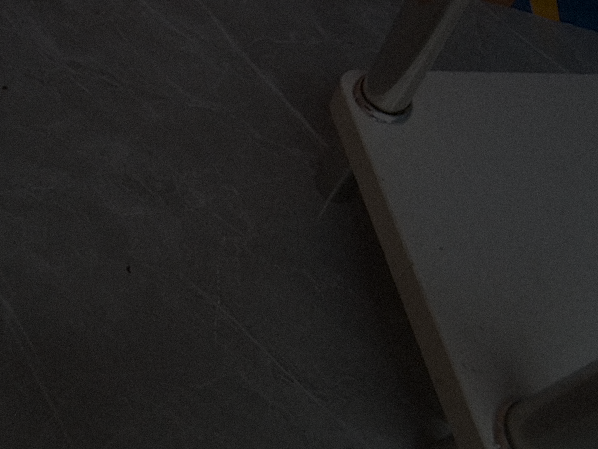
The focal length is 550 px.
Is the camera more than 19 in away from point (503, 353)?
no

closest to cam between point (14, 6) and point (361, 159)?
Point (361, 159) is closer.

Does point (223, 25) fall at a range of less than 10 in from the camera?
no

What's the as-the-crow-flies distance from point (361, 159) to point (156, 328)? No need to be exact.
Looks like 5 in.

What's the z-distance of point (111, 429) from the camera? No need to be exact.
9 in, roughly.

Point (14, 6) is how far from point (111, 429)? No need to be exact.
10 in

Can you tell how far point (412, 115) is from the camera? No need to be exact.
11 in.

